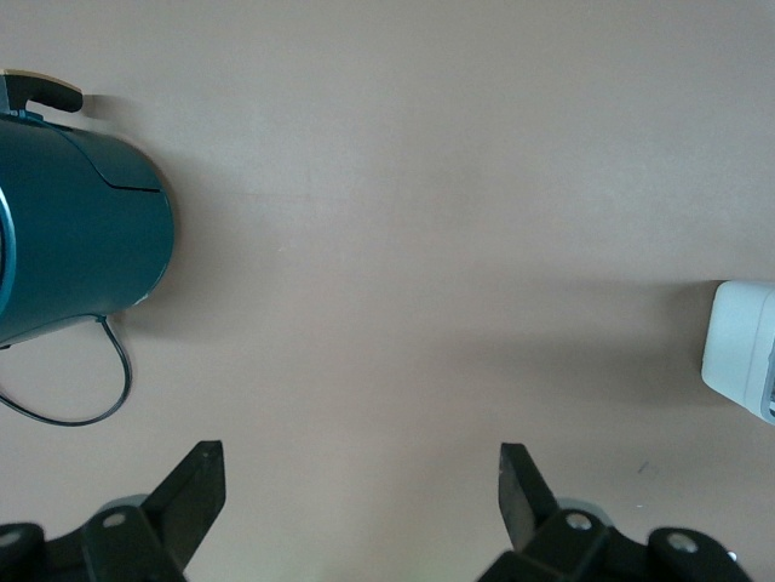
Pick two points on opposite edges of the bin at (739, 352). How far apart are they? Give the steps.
Actual size ~ 14.7 cm
Edge pixels: (738, 280), (738, 404)
Size in pixels = 404 - 280 = 124 px
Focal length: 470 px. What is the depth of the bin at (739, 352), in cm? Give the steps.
Depth = focal length * actual size / size in pixels = 470 * 14.7 / 124 = 55.7 cm
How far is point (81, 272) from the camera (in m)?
0.447
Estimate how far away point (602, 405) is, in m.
0.618
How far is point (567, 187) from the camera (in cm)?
58.1
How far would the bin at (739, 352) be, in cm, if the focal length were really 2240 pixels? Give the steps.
Depth = focal length * actual size / size in pixels = 2240 * 14.7 / 124 = 265.5 cm
